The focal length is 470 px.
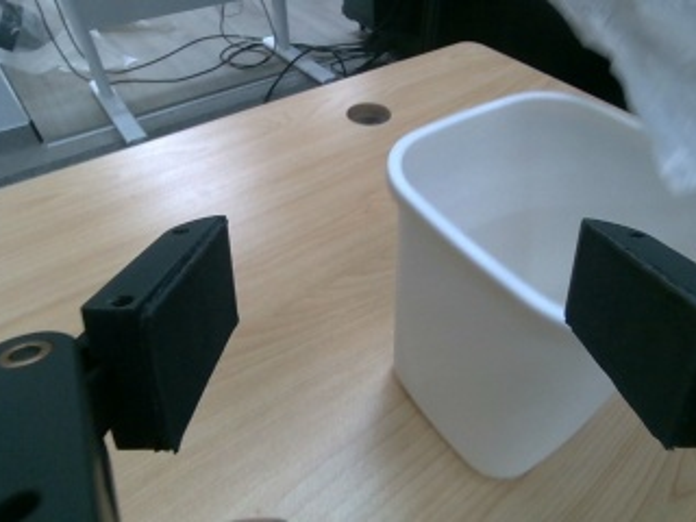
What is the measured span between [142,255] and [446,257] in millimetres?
106

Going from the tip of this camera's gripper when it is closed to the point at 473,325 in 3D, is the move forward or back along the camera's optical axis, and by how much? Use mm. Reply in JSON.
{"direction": "forward", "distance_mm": 72}

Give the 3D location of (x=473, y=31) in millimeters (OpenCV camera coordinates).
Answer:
(392, -719, 1451)

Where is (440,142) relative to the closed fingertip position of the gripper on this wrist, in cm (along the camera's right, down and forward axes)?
(3.0, -4.8, 10.2)

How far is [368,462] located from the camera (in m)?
0.26

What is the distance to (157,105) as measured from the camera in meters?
1.77

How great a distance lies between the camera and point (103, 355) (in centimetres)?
7.3

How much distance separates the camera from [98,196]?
424 mm

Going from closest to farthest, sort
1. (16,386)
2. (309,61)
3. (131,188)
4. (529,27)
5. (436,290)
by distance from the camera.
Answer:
1. (16,386)
2. (436,290)
3. (131,188)
4. (529,27)
5. (309,61)

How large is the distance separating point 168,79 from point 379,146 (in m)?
1.72

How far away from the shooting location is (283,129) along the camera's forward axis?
49.9 centimetres

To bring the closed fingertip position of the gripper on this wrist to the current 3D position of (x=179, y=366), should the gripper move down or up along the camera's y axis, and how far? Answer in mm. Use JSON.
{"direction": "down", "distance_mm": 23}

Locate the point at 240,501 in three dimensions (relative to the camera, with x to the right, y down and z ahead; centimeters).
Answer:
(-5.5, 12.5, 24.7)

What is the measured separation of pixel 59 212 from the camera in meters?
0.41

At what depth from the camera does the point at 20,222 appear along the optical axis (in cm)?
40.0

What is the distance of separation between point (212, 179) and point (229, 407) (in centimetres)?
23.0

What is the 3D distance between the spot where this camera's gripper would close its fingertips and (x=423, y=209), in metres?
0.06

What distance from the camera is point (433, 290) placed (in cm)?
19.5

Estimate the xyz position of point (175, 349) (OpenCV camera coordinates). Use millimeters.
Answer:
(-29, 15, 81)

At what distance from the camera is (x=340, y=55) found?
1970mm

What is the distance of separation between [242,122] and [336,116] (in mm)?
100

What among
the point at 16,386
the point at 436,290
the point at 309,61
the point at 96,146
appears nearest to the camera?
the point at 16,386

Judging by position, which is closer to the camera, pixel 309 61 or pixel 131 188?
pixel 131 188

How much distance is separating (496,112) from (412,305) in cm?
10.1

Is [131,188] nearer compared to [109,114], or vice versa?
[131,188]

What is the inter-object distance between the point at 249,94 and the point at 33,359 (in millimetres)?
1892

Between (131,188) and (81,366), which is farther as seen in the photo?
(131,188)
